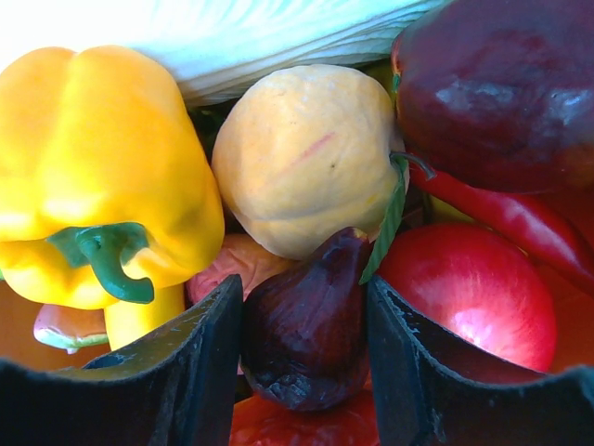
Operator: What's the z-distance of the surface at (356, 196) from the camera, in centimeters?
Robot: 13.4 centimeters
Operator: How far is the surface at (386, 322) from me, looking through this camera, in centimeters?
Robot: 9.5 centimeters
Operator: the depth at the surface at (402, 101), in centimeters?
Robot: 13.1 centimeters
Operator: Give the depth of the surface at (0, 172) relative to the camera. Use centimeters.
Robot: 10.3 centimeters
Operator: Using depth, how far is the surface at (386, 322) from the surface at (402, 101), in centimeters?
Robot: 7.5 centimeters
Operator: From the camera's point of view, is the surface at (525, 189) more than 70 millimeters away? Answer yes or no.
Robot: Yes
